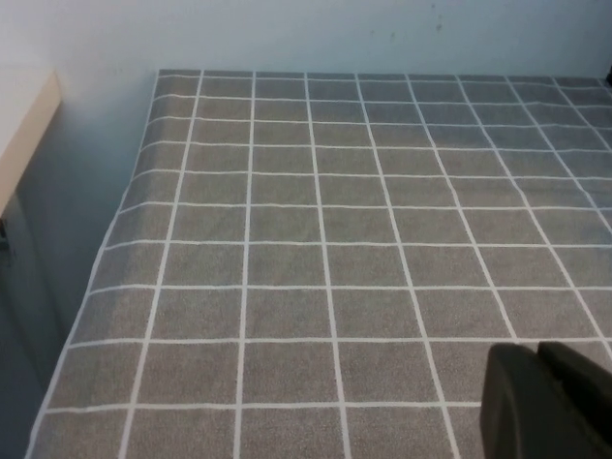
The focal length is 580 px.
What's the range from the camera to pixel (439, 377)? Measure in mm. Roughly is fine. Reply in plain English.
The camera is separated from pixel (439, 377) by 298mm.

i need the depth for pixel (88, 310)
Measure in mm. Roughly is fine. Reply in plain English.
The depth of pixel (88, 310) is 322mm.

What's the depth of pixel (580, 366) in this frame? Measure in mm. Roughly is fine. Reply in plain English.
Relative to the camera, pixel (580, 366) sits at a depth of 99mm.

